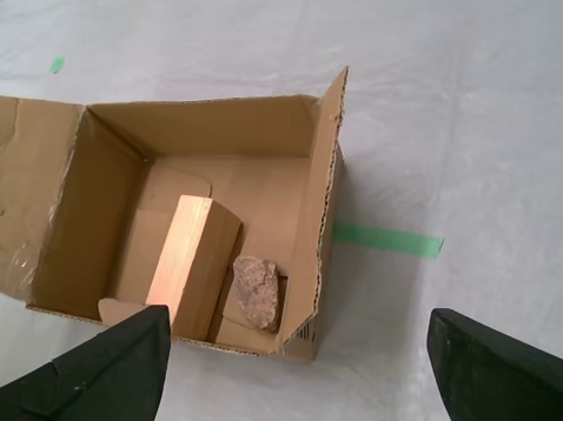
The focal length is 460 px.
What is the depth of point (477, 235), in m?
0.382
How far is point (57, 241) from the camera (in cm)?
41.0
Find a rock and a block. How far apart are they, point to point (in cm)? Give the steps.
Rock: pixel (256, 275), depth ≈ 39.9 cm
Block: pixel (196, 255), depth ≈ 38.8 cm
Offset across the image ≈ 5.3 cm
Depth offset = 39.9 − 38.8 = 1.1 cm
Straight-line distance = √(offset across the image² + depth offset²) = √(5.3² + 1.1²) = 5.4 cm
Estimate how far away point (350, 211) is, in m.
0.425
